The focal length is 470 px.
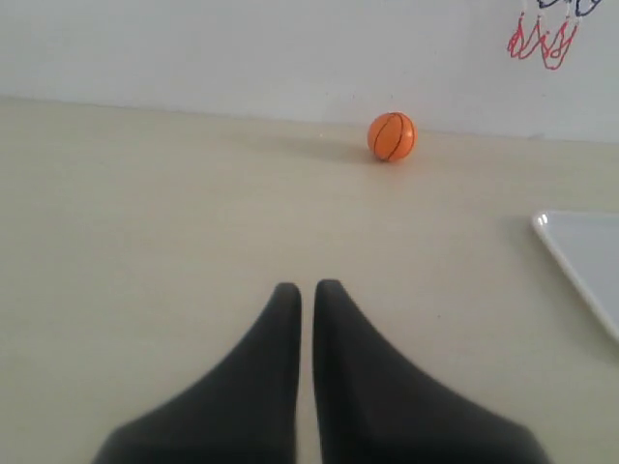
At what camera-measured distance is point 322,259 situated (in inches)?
16.80

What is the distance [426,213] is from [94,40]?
1.559 ft

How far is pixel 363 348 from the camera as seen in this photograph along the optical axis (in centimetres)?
8.2

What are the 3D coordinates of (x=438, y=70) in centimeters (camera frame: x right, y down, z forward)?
(17.5, -18.8, 63.9)

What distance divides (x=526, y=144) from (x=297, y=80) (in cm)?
33.5

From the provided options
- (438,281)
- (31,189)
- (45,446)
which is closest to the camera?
(45,446)

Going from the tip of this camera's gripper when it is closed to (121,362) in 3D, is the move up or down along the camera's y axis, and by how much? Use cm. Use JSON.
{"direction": "down", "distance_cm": 7.0}

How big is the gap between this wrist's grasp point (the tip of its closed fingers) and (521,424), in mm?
248

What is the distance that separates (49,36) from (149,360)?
497 mm

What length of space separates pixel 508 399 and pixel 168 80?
55.5 cm

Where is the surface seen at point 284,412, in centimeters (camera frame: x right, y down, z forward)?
(-0.3, 2.6, 6.2)

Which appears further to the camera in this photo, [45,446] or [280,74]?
[280,74]

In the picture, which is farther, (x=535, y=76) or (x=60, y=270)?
(x=535, y=76)

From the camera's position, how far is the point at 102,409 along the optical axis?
29.1 centimetres

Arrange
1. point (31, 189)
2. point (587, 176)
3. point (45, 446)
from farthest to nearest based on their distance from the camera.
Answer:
point (587, 176)
point (31, 189)
point (45, 446)

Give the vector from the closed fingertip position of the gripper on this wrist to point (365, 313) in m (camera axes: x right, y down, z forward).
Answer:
(0.043, 0.049, 0.255)

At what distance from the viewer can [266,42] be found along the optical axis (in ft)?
2.038

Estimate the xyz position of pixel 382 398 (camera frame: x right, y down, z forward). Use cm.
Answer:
(1.0, 2.6, 6.5)

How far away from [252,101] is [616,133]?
52.2cm

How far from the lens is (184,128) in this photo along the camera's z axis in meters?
0.638

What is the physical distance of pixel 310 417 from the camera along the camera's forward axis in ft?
0.975

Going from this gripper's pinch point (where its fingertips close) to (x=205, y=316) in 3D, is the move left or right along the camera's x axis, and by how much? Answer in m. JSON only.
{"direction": "left", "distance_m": 0.078}

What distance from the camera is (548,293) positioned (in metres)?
0.411

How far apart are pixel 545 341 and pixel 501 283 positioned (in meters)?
0.065

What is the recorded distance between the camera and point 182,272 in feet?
1.309

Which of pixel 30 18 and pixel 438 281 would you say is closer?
pixel 438 281

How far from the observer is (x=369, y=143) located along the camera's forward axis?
585 millimetres
